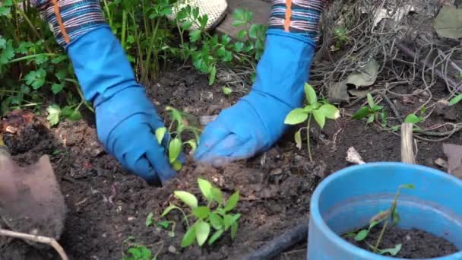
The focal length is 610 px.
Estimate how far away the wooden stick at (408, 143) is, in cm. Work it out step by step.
Endpoints: (406, 122), (408, 163)
Real size ≈ 9.9 cm
Size in pixels = √((408 - 406)² + (163 - 122)²) = 41 px
Distance from the camera = focal length × real size / size in pixels = 610 × 9.9 / 41 = 147.3 cm
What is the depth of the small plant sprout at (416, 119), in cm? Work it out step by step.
Endpoints: (421, 108), (421, 131)
Real size ≈ 6.6 cm
Size in pixels = 131 - 108 = 23 px
Distance from the camera = focal length × real size / size in pixels = 610 × 6.6 / 23 = 175.0 cm
